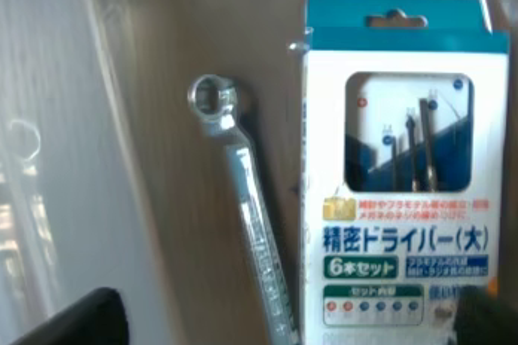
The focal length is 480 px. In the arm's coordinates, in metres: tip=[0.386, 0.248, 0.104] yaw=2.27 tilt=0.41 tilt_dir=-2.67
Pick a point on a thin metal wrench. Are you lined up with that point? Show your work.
Thin metal wrench: at (212, 97)
Where the gripper would land: (255, 223)
Offset right in the picture ≈ -0.019 m
Offset up in the picture ≈ 0.054 m
Picture right, in the arm's axes = (cos(yaw), sin(yaw)) = (cos(2.27), sin(2.27)) = (-0.644, 0.765)
Picture up, in the arm's axes = (-sin(yaw), cos(yaw)) = (-0.765, -0.644)
Move = offset right × picture right + offset up × picture up = -0.019 × (-0.644, 0.765) + 0.054 × (-0.765, -0.644) = (-0.029, -0.049) m
Target = tip + move = (0.386, 0.248) + (-0.029, -0.049) = (0.357, 0.199) m
Distance to move = √((-0.029)² + (-0.049)²) = 0.057 m
Lined up (within 0.02 m)? 0.057 ≥ 0.02, so no
